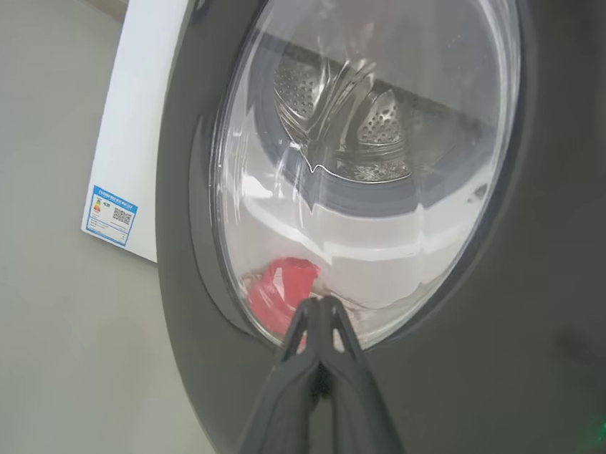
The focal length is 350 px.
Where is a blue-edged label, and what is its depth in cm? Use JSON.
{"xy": [109, 215], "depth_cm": 57.2}
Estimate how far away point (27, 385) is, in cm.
45.6
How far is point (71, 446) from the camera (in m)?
0.445
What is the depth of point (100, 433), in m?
0.471
